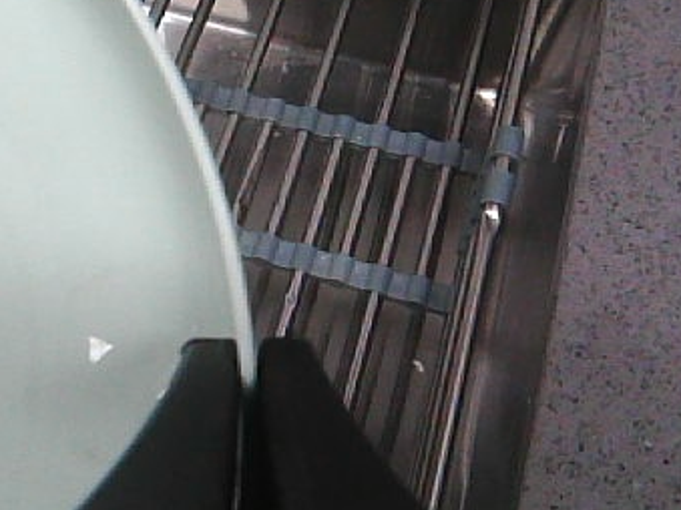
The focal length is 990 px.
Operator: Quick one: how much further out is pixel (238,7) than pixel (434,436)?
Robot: Around 134 millimetres.
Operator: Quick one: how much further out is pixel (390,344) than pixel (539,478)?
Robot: Around 72 millimetres.
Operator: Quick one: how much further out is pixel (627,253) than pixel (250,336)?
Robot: Around 254 millimetres.
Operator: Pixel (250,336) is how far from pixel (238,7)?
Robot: Around 394 millimetres.
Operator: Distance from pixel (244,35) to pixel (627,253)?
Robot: Around 213 millimetres.
